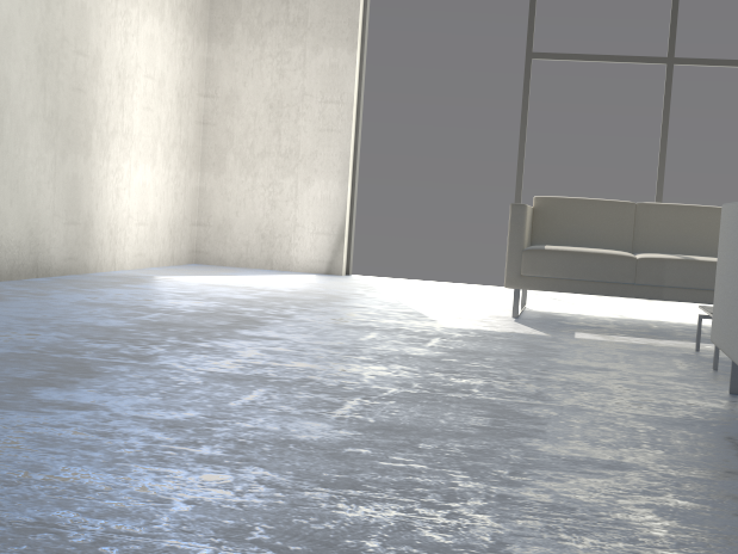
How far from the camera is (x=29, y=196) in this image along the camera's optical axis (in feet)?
19.0

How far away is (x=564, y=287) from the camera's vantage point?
541cm

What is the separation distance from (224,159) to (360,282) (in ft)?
5.32

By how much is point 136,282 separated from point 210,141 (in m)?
2.38

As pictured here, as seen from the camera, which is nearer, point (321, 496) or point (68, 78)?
point (321, 496)

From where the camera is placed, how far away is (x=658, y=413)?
9.41 feet

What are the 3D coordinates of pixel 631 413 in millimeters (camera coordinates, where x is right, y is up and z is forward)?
(706, -367, 2840)

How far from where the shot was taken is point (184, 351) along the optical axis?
3446 mm

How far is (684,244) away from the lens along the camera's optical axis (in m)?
5.85

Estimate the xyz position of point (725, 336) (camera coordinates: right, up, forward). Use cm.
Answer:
(102, -17, 301)

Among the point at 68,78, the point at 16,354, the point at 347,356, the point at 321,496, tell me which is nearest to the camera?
the point at 321,496

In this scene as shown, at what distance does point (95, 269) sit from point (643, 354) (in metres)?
3.72

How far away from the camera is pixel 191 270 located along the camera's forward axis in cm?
751

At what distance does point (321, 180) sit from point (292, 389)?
5329mm

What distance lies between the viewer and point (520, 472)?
6.85 ft

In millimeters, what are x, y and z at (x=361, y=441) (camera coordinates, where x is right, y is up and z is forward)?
(-15, -353, 2274)

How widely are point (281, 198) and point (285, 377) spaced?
5.19m

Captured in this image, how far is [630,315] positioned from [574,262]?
93 centimetres

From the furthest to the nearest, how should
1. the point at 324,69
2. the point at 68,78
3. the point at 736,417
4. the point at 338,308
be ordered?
the point at 324,69 → the point at 68,78 → the point at 338,308 → the point at 736,417

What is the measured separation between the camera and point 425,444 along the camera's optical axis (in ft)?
7.48

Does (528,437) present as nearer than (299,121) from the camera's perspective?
Yes

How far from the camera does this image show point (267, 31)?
8.11m

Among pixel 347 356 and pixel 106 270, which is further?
pixel 106 270
